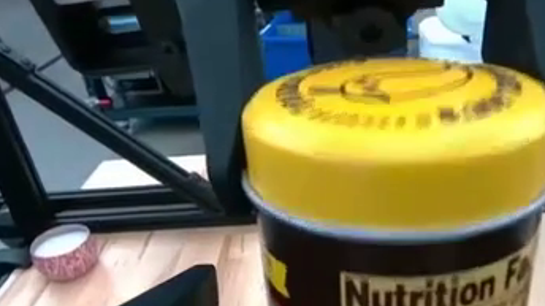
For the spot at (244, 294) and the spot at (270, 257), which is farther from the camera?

The spot at (244, 294).

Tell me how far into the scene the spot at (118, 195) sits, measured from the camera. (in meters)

Approx. 0.675 m.

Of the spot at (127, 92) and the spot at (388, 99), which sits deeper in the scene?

The spot at (127, 92).

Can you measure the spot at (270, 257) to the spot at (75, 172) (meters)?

Approx. 2.591 m.

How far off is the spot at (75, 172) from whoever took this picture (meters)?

Approx. 2.507 m.

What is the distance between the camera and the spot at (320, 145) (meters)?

Approx. 0.065 m.

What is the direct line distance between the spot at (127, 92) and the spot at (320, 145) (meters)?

Approx. 2.880 m.

